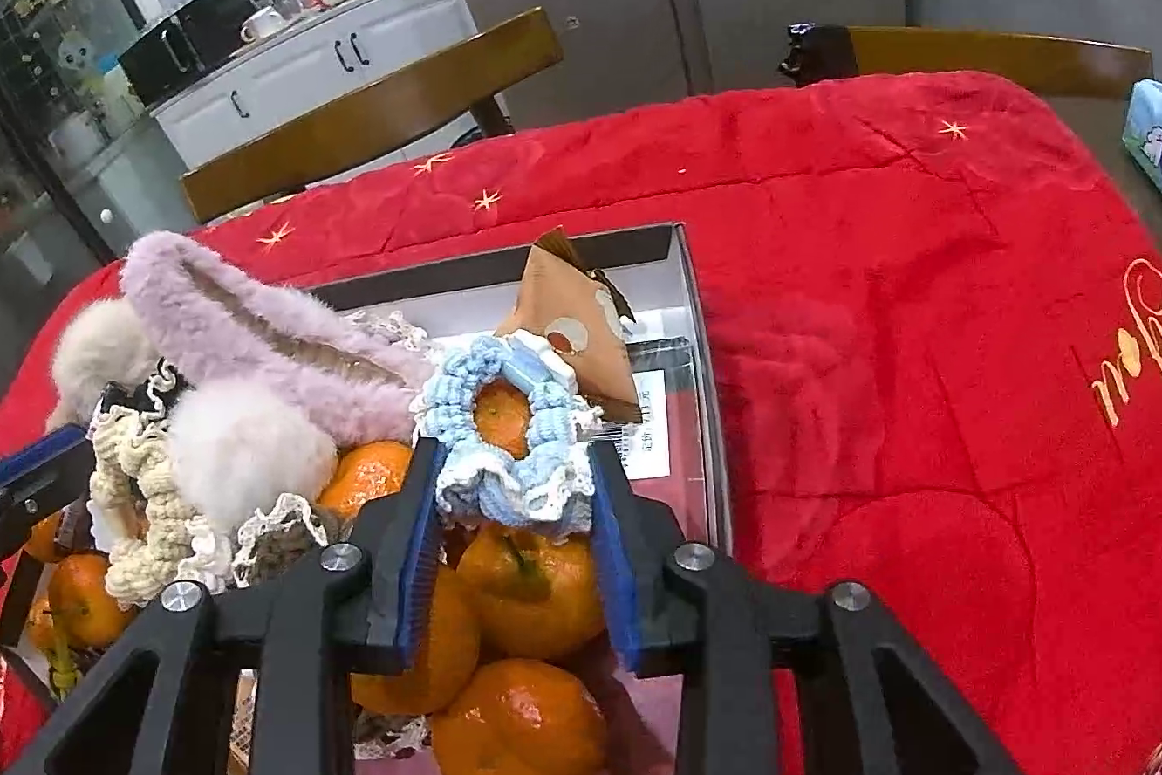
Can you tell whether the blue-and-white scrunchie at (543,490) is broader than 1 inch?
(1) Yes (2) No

1

